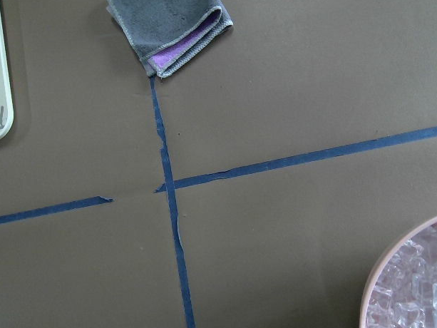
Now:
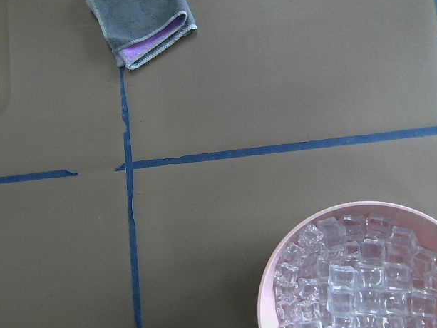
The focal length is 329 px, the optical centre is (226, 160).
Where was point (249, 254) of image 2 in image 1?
[321, 276]
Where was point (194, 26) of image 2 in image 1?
[230, 22]
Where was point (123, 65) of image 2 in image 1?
[154, 73]
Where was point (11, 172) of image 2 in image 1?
[38, 204]
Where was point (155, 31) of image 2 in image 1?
[186, 32]
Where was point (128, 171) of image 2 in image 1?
[170, 192]
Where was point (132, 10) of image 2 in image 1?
[158, 12]
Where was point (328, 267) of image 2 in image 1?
[433, 287]
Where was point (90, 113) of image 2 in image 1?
[121, 131]
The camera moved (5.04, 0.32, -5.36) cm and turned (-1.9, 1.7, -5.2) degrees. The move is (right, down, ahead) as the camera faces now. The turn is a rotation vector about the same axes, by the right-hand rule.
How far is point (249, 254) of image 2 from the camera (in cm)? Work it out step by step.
Match in image 1: (321, 276)
Lens distortion: small
Corrected for the turn = (321, 276) rotated by (1.9, -1.7, 5.2) degrees = (299, 271)
Disparity in x = 299 − 249 = 50 px
Pixels from centre = 299 − 226 = 73 px
Depth = (focal length × move right − pixels from centre × move ahead) / disparity = (329 × 5.04 − 73 × (-5.36)) / 50 = (1658.16 − (-391.28)) / 50 = 2049.44 / 50 = 41.0 cm
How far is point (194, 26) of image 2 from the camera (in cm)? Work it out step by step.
Match in image 1: (230, 22)
Lens distortion: small
Corrected for the turn = (230, 22) rotated by (1.9, -1.7, 5.2) degrees = (233, 10)
Disparity in x = 233 − 194 = 39 px
Pixels from centre = 233 − 226 = 7 px
Depth = (focal length × move right − pixels from centre × move ahead) / disparity = (329 × 5.04 − 7 × (-5.36)) / 39 = (1658.16 − (-37.52)) / 39 = 1695.68 / 39 = 43.5 cm
